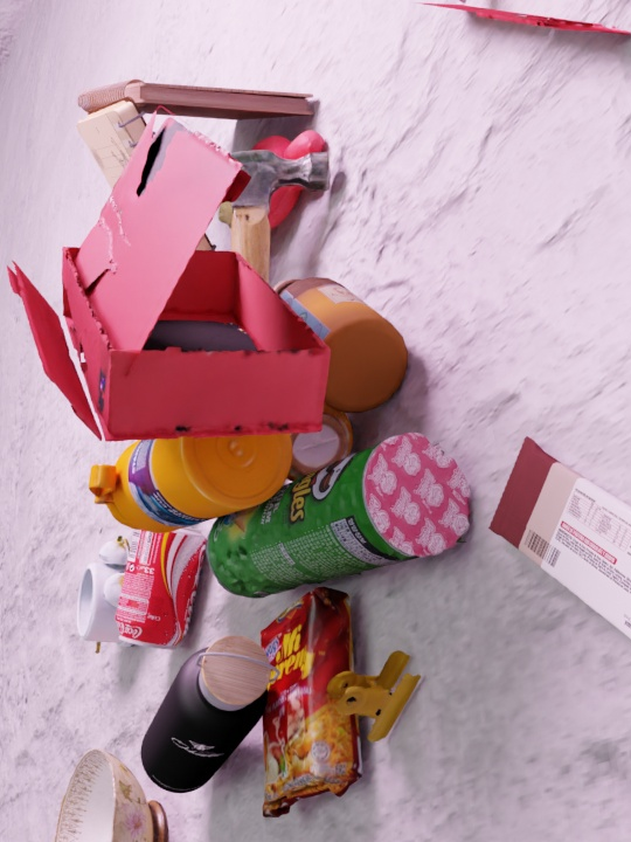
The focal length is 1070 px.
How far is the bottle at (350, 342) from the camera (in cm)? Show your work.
Edge pixels: (311, 277), (371, 410)
True size ≈ 10.3 cm
Apparent size = √((371 - 311)² + (410 - 277)²) = 146 px
Depth = focal length × true size / apparent size = 1070 × 10.3 / 146 = 75.5 cm
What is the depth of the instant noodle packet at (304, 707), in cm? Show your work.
Edge pixels: (308, 591), (311, 796)
True size ≈ 13.3 cm
Apparent size = √((311 - 308)² + (796 - 591)²) = 205 px
Depth = focal length × true size / apparent size = 1070 × 13.3 / 205 = 69.4 cm
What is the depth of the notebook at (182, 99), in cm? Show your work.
Edge pixels: (81, 94), (314, 105)
True size ≈ 22.0 cm
Apparent size = √((314 - 81)² + (105 - 94)²) = 233 px
Depth = focal length × true size / apparent size = 1070 × 22.0 / 233 = 101.0 cm
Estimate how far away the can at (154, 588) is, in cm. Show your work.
Edge pixels: (171, 531), (148, 646)
True size ≈ 10.2 cm
Apparent size = √((171 - 148)² + (646 - 531)²) = 117 px
Depth = focal length × true size / apparent size = 1070 × 10.2 / 117 = 93.3 cm
